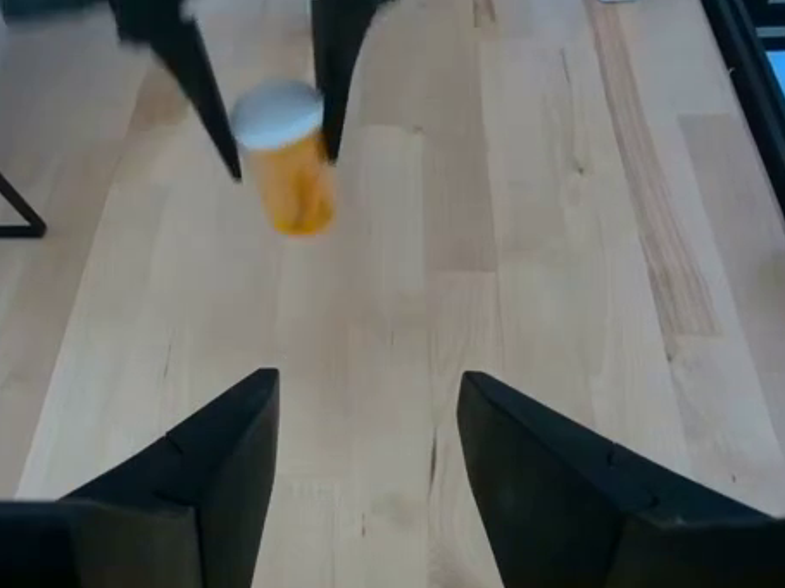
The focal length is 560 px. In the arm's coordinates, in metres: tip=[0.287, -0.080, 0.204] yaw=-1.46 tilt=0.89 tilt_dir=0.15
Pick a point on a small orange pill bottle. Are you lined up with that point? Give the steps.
Small orange pill bottle: at (288, 159)
Where the gripper would land if lowered vertically: (366, 548)
Offset right in the picture ~ -0.029 m
Offset up in the picture ~ 0.139 m
Picture right, in the arm's axes = (cos(yaw), sin(yaw)) = (cos(-1.46), sin(-1.46)) = (0.111, -0.994)
Picture up, in the arm's axes = (-sin(yaw), cos(yaw)) = (0.994, 0.111)
Move = offset right * picture right + offset up * picture up = -0.029 * (0.111, -0.994) + 0.139 * (0.994, 0.111) = (0.135, 0.044) m
Target = tip + move = (0.287, -0.080) + (0.135, 0.044) = (0.422, -0.036) m
Length of the move = sqrt(0.135**2 + 0.044**2) = 0.142 m
Lined up (within 0.02 m)? 0.142 >= 0.02, so no
